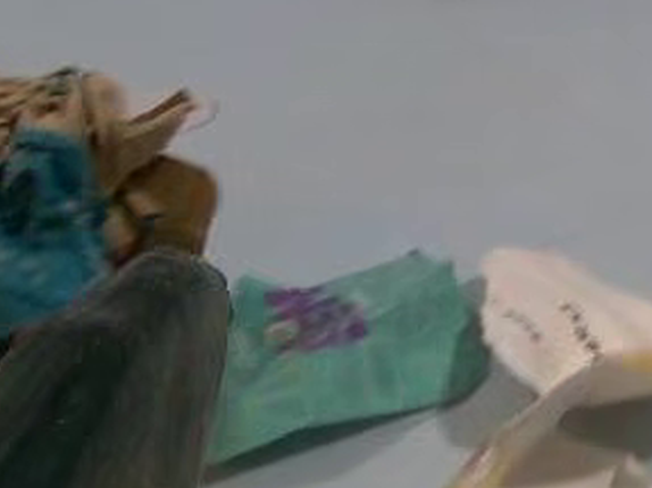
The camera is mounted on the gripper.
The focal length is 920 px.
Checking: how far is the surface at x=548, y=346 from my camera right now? approximately 237 millimeters
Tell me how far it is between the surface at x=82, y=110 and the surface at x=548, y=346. approximately 128 millimeters
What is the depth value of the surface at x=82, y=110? approximately 218 millimeters
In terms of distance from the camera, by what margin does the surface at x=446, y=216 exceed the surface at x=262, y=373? approximately 84 millimeters
